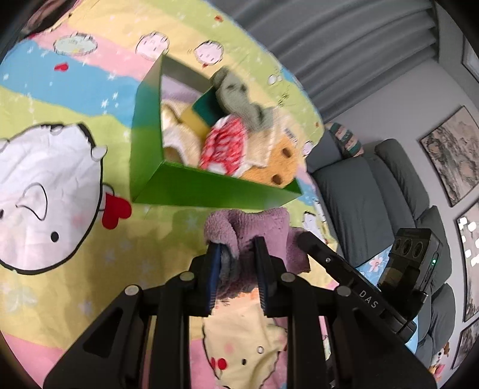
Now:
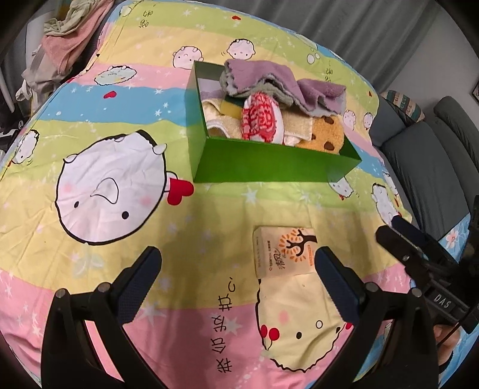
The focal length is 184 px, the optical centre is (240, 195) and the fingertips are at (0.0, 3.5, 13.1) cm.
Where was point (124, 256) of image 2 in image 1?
[57, 291]
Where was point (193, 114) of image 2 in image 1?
[145, 116]
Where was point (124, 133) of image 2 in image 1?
[62, 122]
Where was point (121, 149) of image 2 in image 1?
[56, 144]
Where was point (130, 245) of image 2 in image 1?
[63, 277]
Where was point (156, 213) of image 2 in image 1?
[89, 238]
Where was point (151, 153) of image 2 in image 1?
[88, 156]
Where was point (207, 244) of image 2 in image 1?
[146, 279]
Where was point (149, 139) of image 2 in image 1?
[89, 137]
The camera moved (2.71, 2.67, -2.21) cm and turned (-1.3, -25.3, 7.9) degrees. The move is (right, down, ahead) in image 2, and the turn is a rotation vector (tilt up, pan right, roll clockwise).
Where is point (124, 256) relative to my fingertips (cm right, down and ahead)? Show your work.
In image 1: (57, 291)
Lens distortion: too large to triangulate
Depth ≈ 14.0 cm
Right of the camera ≈ -10.7 cm
Down from the camera ≈ 5.7 cm
Offset = (right, down, depth) - fingertips = (-10.7, 5.7, 14.0) - (0.0, 3.5, 13.1) = (-10.7, 2.2, 0.9) cm
Would the fingertips close on that exact spot? no
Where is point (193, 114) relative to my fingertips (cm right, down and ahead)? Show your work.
In image 1: (145, 116)
Lens distortion: too large to triangulate
Depth ≈ 19.9 cm
Right of the camera ≈ -5.6 cm
Down from the camera ≈ -9.7 cm
Offset = (right, down, depth) - fingertips = (-5.6, -9.7, 19.9) - (0.0, 3.5, 13.1) = (-5.6, -13.2, 6.8) cm
Would the fingertips close on that exact spot? no
